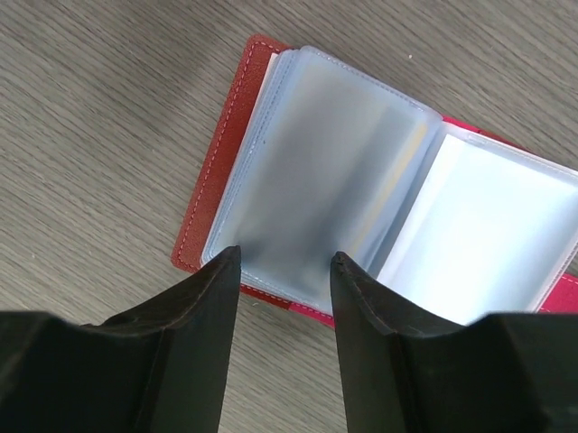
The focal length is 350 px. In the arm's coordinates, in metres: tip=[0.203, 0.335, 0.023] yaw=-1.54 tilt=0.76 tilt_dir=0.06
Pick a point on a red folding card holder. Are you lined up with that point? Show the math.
Red folding card holder: at (231, 126)
Spot straight below the gripper: (284, 256)
Error right in the image ≈ -0.022 m
Error up in the image ≈ 0.055 m
Image right, in the arm's axes = (cos(yaw), sin(yaw)) = (cos(-1.54), sin(-1.54)) = (0.031, -1.000)
Image up, in the arm's axes = (-sin(yaw), cos(yaw)) = (1.000, 0.031)
Move = error right × image right + error up × image up = -0.022 × (0.031, -1.000) + 0.055 × (1.000, 0.031) = (0.054, 0.024) m
Goal = tip + move = (0.203, 0.335) + (0.054, 0.024) = (0.257, 0.359) m
Length of the move = √(0.054² + 0.024²) = 0.059 m
Lined up (within 0.02 m)? 0.059 ≥ 0.02, so no
